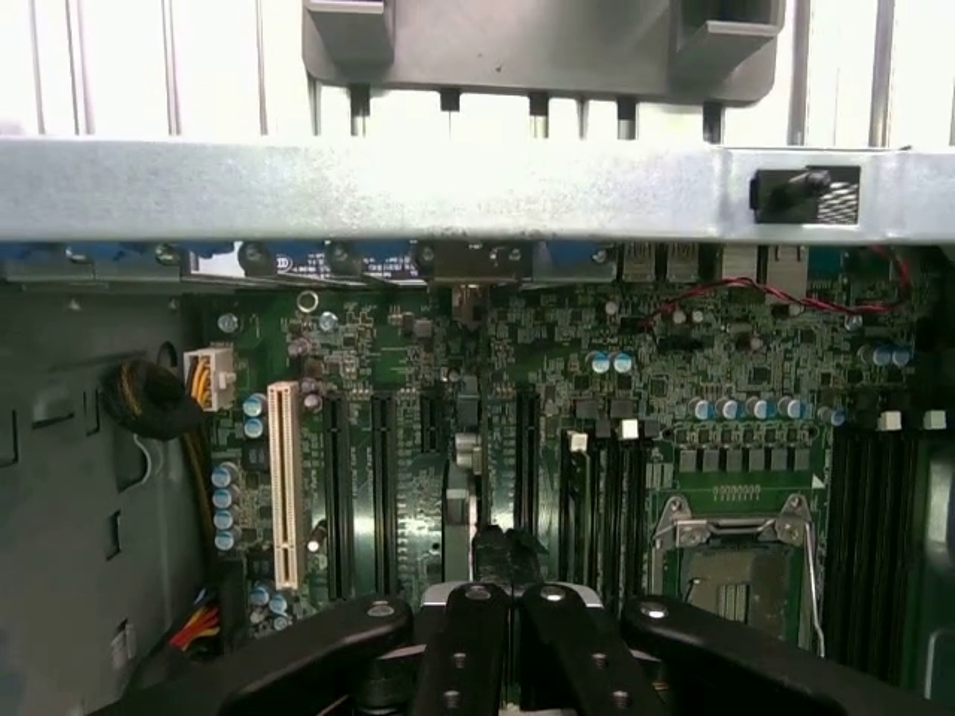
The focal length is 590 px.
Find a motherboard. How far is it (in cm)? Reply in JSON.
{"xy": [645, 421], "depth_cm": 24.2}
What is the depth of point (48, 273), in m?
0.14
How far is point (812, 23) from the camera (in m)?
0.26
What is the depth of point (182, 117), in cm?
25.4
